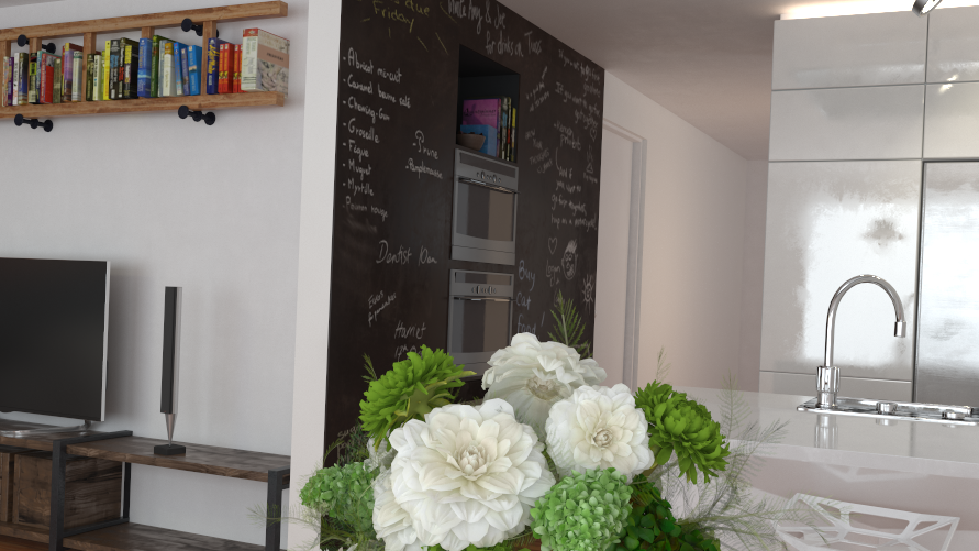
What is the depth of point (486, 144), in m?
4.382
